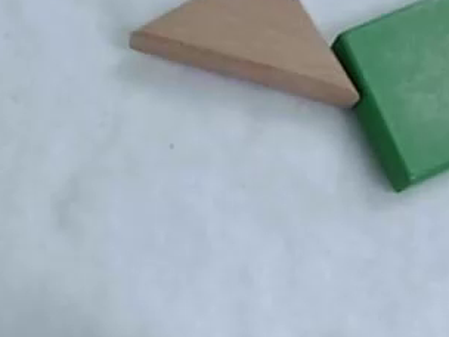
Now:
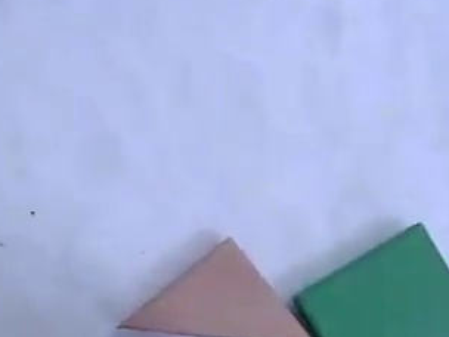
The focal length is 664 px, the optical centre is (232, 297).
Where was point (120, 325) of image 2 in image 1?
[132, 38]
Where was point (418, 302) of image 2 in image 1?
out of view
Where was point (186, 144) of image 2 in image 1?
out of view
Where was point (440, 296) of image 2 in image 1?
out of view
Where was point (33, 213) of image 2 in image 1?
out of view
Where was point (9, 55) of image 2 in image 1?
out of view
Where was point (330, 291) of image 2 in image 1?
[375, 35]
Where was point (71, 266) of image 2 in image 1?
out of view
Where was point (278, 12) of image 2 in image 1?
out of view
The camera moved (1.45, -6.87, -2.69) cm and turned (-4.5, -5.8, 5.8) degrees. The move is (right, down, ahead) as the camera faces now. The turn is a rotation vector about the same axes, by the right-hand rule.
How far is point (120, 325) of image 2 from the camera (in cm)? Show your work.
Same point in image 1: (132, 38)
Lens distortion: small
Without the rotation = (132, 38) rotated by (4.5, 5.8, -5.8) degrees = (169, -12)
Parallax in y = -12 - 325 = -337 px
Pixels from centre = -12 - 297 = -309 px
Depth = (focal length * move down - pixels from centre * move ahead) / parallax = (664 * (-6.87) - (-309) * (-2.69)) / (-337) = (-4561.68 - 831.21) / (-337) = -5392.89 / (-337) = 16.0 cm
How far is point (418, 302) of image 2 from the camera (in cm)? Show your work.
Same point in image 1: out of view, so can't triangulate
Depth by eye: about 16.1 cm
